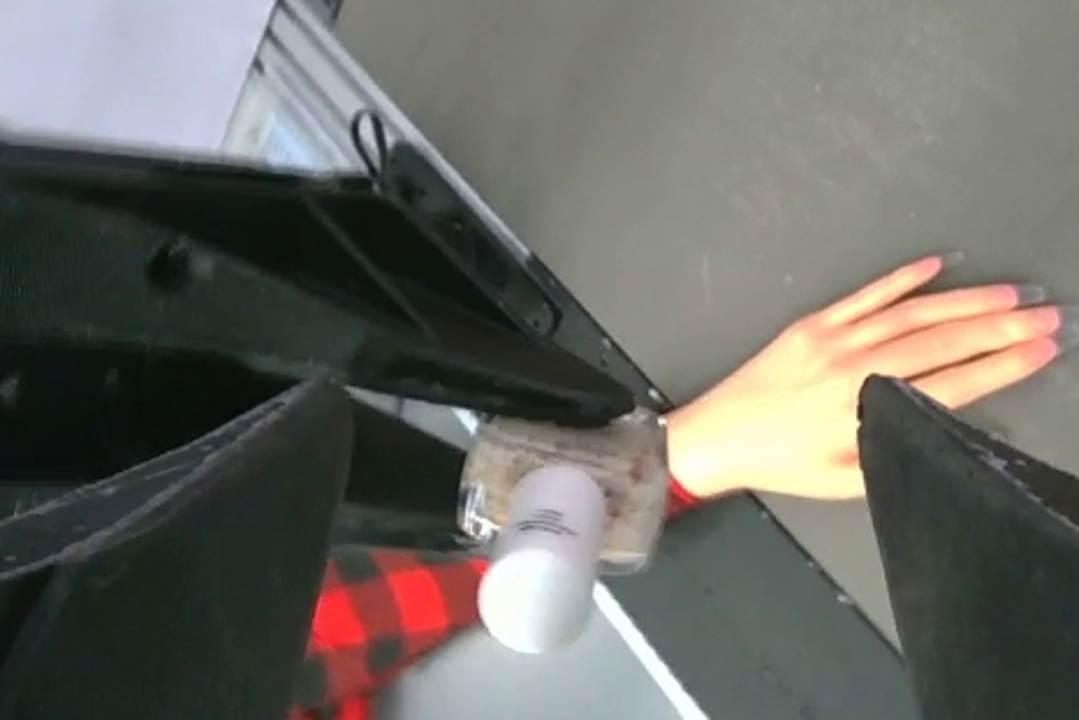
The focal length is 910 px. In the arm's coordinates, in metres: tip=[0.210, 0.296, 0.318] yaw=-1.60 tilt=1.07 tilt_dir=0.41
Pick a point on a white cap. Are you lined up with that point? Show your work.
White cap: at (542, 572)
Where the gripper would land, going straight down: (1035, 350)
Error right in the picture: about 0.010 m (measured in the arm's xy plane; from this camera angle, the point appears left of the landing spot)
Error up in the picture: about -0.022 m
Picture right, in the arm's axes = (cos(yaw), sin(yaw)) = (cos(-1.60), sin(-1.60)) = (-0.029, -1.000)
Picture up, in the arm's axes = (-sin(yaw), cos(yaw)) = (1.000, -0.029)
Move = error right * picture right + error up * picture up = 0.010 * (-0.029, -1.000) + (-0.022) * (1.000, -0.029) = (-0.022, -0.009) m
Goal = tip + move = (0.210, 0.296) + (-0.022, -0.009) = (0.188, 0.287) m
Distance to move = sqrt((-0.022)^2 + (-0.009)^2) = 0.024 m
Lined up (within 0.02 m)? 0.024 >= 0.02, so no
